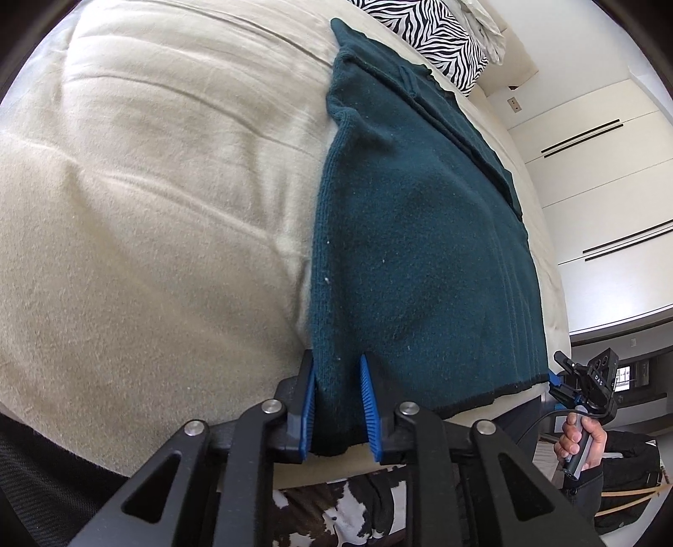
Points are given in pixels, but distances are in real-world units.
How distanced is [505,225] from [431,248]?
0.817 ft

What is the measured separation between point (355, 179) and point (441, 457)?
14.5cm

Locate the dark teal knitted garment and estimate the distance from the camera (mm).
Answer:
(412, 252), 157 mm

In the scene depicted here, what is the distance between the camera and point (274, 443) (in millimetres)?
65

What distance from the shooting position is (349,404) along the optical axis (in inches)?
4.31

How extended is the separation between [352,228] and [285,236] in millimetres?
42

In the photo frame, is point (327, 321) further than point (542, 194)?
No

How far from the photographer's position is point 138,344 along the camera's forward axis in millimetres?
64

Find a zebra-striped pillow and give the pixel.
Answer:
(433, 38)

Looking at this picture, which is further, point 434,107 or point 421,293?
point 434,107

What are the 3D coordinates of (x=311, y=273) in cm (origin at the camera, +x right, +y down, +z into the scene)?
(-1.1, -0.7, 11.0)

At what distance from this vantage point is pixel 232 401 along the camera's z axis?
79mm

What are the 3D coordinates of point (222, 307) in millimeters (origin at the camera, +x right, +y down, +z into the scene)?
(-40, 6, 85)

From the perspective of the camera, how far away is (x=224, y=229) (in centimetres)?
9.2

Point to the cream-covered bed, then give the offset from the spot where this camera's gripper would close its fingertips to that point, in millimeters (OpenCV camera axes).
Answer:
(147, 189), offset (-72, -74, -57)

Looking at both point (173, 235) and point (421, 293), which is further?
point (421, 293)

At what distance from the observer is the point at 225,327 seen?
8.4 centimetres

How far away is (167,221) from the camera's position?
0.256 feet

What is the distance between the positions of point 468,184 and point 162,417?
33.3 cm

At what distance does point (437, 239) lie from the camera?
0.575 feet
